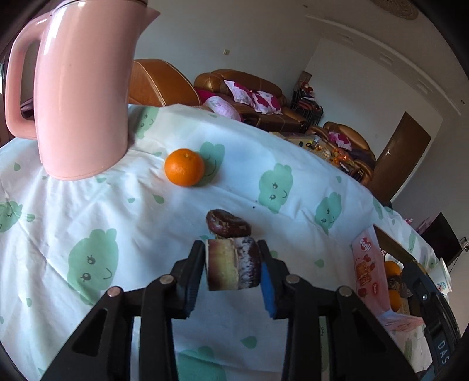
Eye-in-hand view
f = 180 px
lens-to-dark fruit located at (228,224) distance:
14.7 cm.
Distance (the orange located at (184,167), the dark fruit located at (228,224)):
8.4 cm.
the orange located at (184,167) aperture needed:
4.7 cm.
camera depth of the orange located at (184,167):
18.8 cm.
